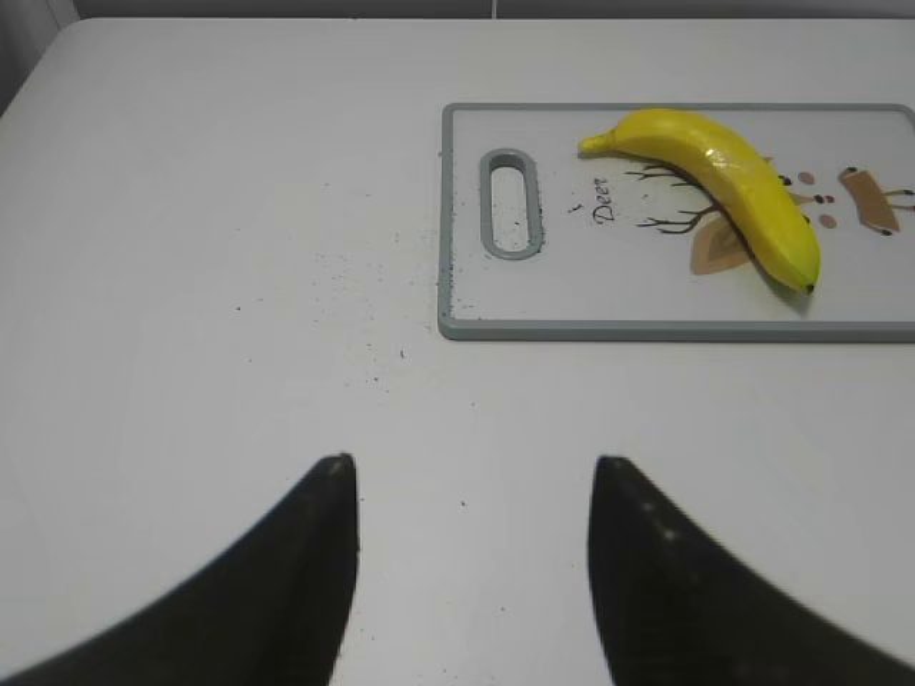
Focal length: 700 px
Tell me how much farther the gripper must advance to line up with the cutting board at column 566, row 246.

345 millimeters.

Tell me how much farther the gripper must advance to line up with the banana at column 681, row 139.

393 millimeters.

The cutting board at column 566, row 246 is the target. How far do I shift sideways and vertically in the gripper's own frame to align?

Right by 65 millimeters, down by 41 millimeters.

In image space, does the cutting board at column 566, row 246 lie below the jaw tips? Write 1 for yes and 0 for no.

0.

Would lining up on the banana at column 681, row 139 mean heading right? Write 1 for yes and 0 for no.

1

